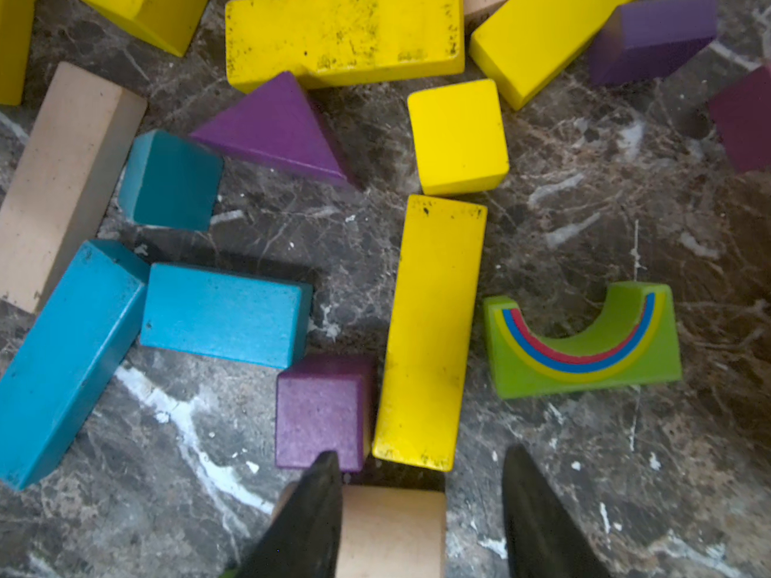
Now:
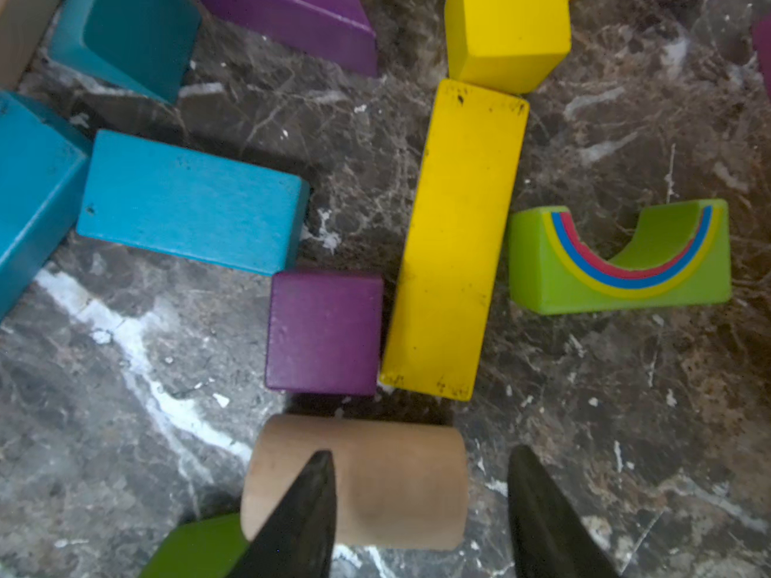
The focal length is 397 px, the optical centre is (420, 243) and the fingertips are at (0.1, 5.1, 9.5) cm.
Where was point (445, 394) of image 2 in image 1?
[429, 464]
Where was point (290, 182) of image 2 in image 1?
[292, 292]
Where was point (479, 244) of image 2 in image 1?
[450, 333]
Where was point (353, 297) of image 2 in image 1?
[341, 390]
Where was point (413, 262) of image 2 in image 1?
[395, 352]
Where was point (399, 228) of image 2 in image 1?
[387, 317]
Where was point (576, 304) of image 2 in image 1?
[531, 389]
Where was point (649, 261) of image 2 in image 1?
[598, 346]
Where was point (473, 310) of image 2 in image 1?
[448, 390]
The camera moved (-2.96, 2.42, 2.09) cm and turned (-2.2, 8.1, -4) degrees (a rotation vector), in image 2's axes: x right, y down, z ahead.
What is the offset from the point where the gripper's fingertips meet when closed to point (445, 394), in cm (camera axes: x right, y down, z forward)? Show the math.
In image 1: (429, 464)
Lens distortion: small
Corrected for the turn = (429, 464) rotated by (2.2, -8.1, 4) degrees = (358, 445)
Parallax in x = 358 - 445 = -87 px
Pixels from centre = 358 - 420 = -62 px
Depth = (focal length * move right - pixels from centre * move ahead) / parallax = (397 * (-2.96) - (-62) * 2.09) / (-87) = (-1175.12 - (-129.58)) / (-87) = -1045.54 / (-87) = 12.0 cm
Right of the camera ≈ 0.8 cm
Down from the camera ≈ 4.3 cm
Offset = (right, down, depth) - fingertips = (0.8, 4.3, 12.0) - (0.1, 5.1, 9.5) = (0.7, -0.8, 2.5) cm
Between the fingers? no
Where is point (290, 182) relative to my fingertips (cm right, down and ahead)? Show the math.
In image 1: (292, 292)
Lens distortion: small, but non-square pixels can throw off triangulation
Estimated depth ≈ 11.8 cm
Right of the camera = (x - centre x) * depth / focal length = (290 - 420) * 11.8 / 397 = -3.9 cm
Down from the camera = (y - centre y) * depth / focal length = (182 - 243) * 11.8 / 397 = -1.8 cm
Offset = (right, down, depth) - fingertips = (-3.9, -1.8, 11.8) - (0.1, 5.1, 9.5) = (-4.0, -6.9, 2.3) cm
Between the fingers? no
